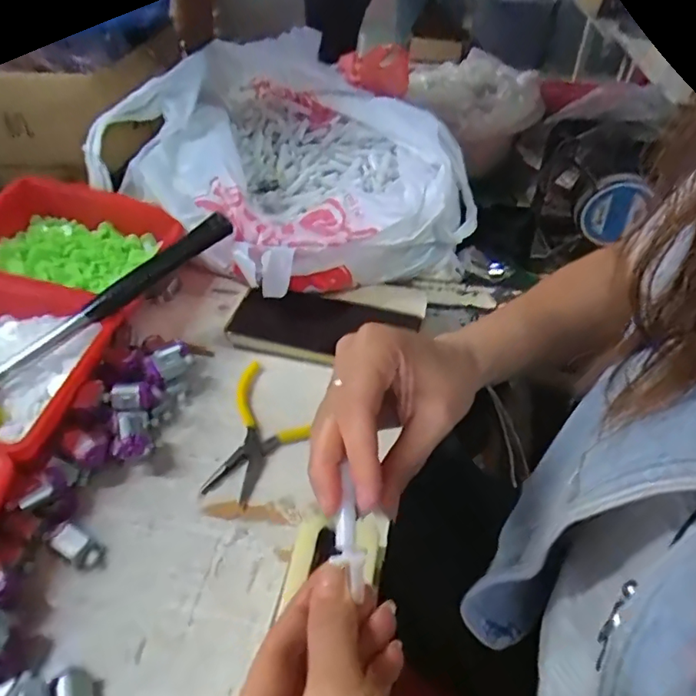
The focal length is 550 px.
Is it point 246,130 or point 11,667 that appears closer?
point 11,667

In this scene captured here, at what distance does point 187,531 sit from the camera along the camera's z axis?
350mm

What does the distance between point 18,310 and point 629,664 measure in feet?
1.466

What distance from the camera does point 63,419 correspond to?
1.234 feet

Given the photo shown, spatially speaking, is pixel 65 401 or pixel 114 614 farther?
pixel 65 401

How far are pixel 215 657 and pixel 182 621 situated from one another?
0.029 metres

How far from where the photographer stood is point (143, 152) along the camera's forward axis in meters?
0.557

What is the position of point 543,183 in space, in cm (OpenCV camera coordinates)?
(19.5, -16.4, 54.5)

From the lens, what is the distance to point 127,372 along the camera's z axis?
42.2cm

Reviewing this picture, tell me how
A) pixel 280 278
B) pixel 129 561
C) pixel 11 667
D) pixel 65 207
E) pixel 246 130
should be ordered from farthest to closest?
1. pixel 246 130
2. pixel 65 207
3. pixel 280 278
4. pixel 129 561
5. pixel 11 667

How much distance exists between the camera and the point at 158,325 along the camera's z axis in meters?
0.485

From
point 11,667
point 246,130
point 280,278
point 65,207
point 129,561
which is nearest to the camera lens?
point 11,667

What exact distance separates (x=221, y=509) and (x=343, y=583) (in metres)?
0.159

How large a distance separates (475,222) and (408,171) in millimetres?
112

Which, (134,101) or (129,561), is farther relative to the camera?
(134,101)

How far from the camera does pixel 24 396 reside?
392mm

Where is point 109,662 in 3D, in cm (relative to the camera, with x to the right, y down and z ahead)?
(-12.9, 17.0, 29.5)

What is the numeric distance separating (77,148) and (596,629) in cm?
59.3

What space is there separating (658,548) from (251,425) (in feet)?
0.877

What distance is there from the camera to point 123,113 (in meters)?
0.552

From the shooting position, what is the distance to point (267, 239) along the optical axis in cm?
45.9

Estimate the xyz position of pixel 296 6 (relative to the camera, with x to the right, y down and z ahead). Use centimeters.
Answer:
(-11.8, -79.1, 126.5)

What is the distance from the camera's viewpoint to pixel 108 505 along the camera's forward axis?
0.363 meters
